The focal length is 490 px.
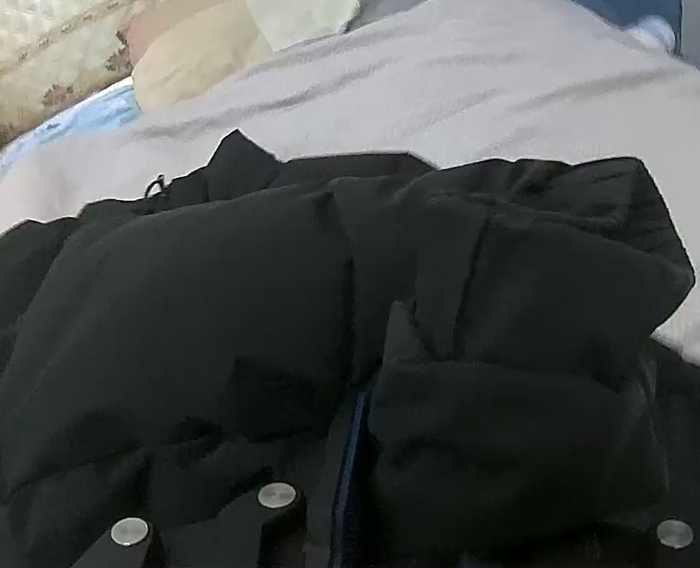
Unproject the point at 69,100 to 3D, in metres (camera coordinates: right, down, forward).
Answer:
(-0.629, -0.391, 0.882)

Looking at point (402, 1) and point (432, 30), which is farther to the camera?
point (402, 1)

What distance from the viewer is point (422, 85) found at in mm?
541

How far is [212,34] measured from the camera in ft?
2.336

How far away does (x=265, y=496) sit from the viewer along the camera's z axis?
78 mm

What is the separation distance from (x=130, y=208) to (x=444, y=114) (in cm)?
34.0

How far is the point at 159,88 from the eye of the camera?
703 millimetres

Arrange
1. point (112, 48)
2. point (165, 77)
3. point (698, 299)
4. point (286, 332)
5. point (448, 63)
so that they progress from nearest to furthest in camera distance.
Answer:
point (286, 332) → point (698, 299) → point (448, 63) → point (165, 77) → point (112, 48)

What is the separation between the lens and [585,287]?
91 millimetres

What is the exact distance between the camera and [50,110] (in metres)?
0.873

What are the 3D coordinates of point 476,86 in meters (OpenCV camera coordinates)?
(0.145, -0.233, 0.523)

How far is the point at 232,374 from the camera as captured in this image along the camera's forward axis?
0.408 ft

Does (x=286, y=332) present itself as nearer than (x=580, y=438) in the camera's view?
No

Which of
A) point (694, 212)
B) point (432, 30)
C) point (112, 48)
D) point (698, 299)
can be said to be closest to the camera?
point (698, 299)

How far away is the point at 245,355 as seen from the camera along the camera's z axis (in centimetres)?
12.4

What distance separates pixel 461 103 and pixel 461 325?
47.0 cm

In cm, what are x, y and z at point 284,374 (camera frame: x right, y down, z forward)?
(-1.7, 2.3, 12.3)

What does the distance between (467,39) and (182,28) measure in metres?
0.495

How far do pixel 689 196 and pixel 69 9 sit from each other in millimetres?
1105

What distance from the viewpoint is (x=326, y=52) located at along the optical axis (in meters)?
0.650

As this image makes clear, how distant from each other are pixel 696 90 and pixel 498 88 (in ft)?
0.926

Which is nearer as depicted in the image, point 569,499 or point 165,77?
point 569,499

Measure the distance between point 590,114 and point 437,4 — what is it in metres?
0.357
